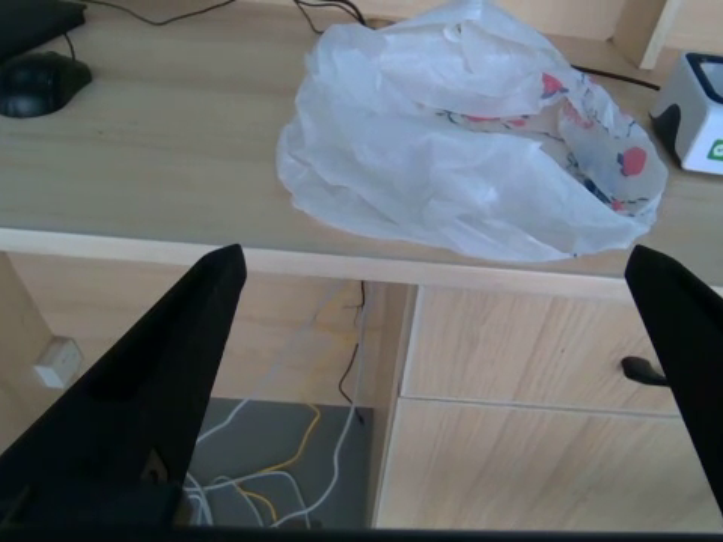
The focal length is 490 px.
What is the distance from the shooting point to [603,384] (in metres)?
0.39

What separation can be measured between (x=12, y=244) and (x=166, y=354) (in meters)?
0.30

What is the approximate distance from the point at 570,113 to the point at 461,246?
0.23m

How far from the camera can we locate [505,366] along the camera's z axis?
0.38 meters

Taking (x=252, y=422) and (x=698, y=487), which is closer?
(x=698, y=487)

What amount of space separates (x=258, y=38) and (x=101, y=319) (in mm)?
785

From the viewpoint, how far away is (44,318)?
3.719 ft

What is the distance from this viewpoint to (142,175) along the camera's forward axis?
0.38 meters

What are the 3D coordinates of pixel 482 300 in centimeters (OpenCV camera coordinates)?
(8.5, 2.1, 33.8)

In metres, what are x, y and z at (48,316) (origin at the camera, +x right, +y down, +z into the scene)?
(-0.672, 0.100, 1.135)

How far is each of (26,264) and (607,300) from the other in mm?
1083

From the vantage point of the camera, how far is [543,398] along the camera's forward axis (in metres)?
0.41

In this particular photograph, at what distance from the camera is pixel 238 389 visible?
126.7cm

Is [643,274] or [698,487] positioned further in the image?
[698,487]

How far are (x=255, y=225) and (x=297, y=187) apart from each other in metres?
0.04

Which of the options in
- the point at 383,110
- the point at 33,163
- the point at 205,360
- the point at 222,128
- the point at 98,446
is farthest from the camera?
the point at 222,128

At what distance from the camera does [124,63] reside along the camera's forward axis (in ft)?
1.73

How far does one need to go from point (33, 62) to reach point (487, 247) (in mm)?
420

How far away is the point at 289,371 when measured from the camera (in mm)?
1179

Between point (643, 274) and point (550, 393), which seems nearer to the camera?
point (643, 274)

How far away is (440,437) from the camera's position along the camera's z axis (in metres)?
0.46

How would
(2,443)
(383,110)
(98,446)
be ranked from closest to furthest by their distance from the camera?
(98,446), (383,110), (2,443)

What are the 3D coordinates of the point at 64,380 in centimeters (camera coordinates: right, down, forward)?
(-65.4, 24.3, 115.5)
